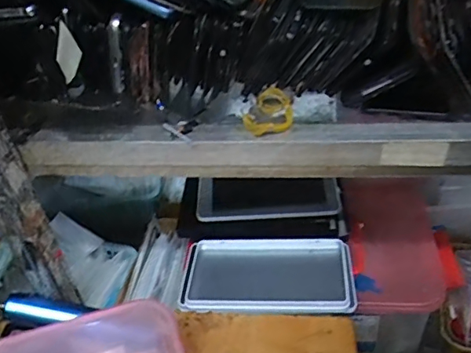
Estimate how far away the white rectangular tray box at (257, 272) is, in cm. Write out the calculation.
Edges: (183, 276), (352, 276)
Real size ≈ 20.3 cm
Size in pixels = 352 − 183 = 169 px
Focal length ≈ 500 px
Depth = focal length × real size ÷ size in pixels = 500 × 20.3 ÷ 169 = 60.1 cm
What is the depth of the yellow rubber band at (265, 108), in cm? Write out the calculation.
Edges: (242, 116), (293, 116)
Real size ≈ 4.3 cm
Size in pixels = 293 − 242 = 51 px
Depth = focal length × real size ÷ size in pixels = 500 × 4.3 ÷ 51 = 42.2 cm
